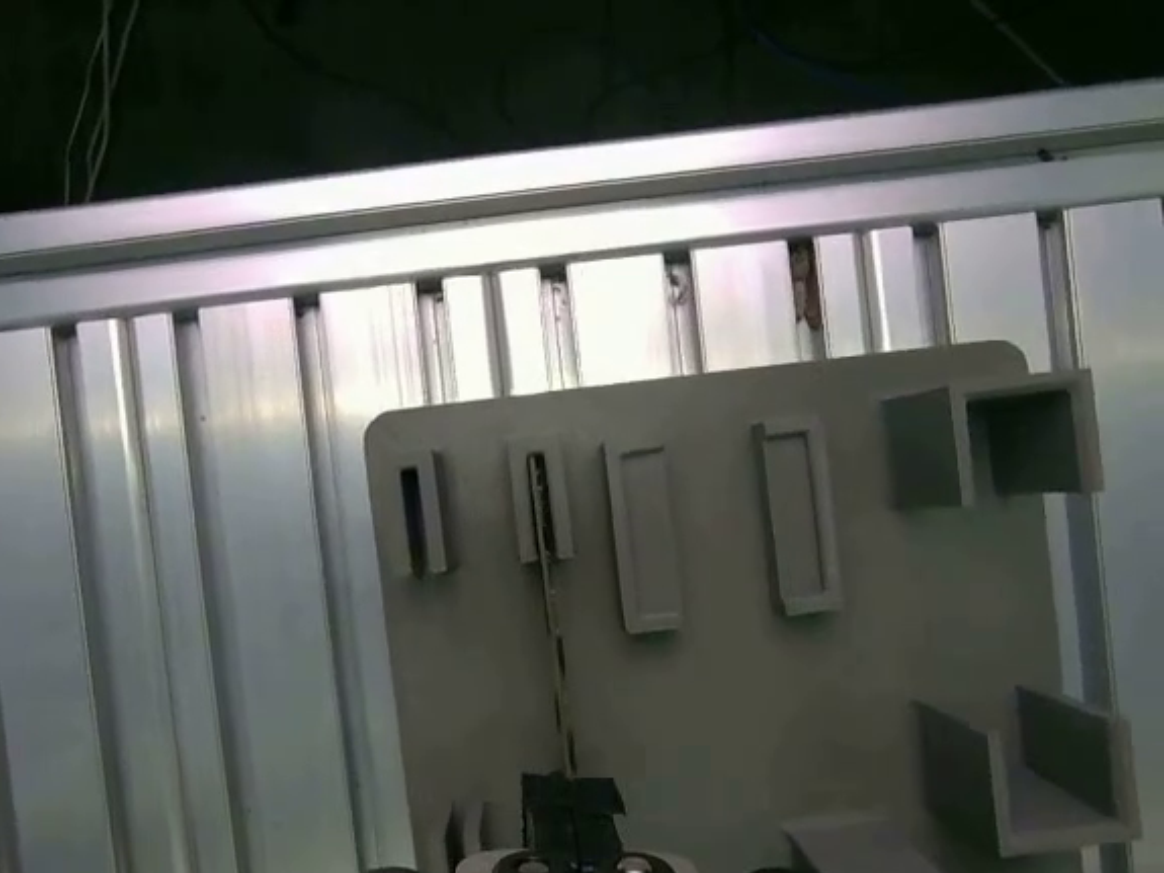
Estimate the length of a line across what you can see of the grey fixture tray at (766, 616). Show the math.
Real size ~ 20.6 cm
Edge pixels: (397, 707), (1055, 647)
Size in the image = sqrt((1055 - 397)**2 + (707 - 647)**2) = 661 px
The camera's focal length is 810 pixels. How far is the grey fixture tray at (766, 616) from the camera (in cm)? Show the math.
Distance = focal length * real size / size in the image = 810 * 20.6 / 661 = 25.2 cm
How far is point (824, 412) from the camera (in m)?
0.247
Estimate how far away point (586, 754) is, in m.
0.251
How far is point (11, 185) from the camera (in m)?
1.099
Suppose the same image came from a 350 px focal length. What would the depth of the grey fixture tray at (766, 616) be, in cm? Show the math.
Distance = focal length * real size / size in the image = 350 * 20.6 / 661 = 10.9 cm
